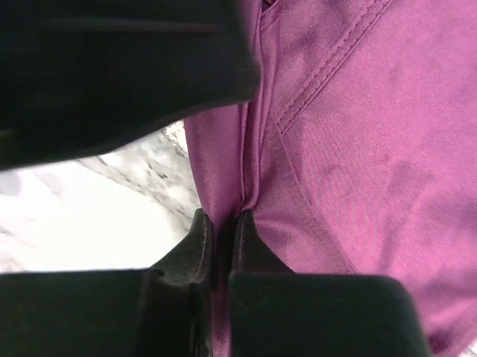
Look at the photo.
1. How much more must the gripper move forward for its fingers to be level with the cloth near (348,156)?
Around 1.5 cm.
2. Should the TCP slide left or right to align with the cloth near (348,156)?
Right.
